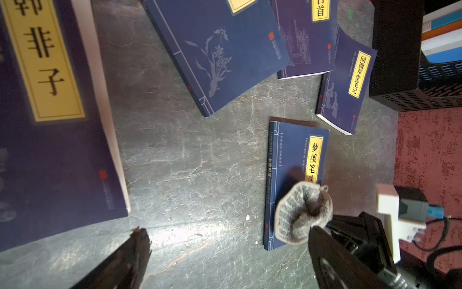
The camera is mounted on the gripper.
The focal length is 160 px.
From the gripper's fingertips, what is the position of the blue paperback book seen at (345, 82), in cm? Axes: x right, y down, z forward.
(25.5, -17.5, 25.8)
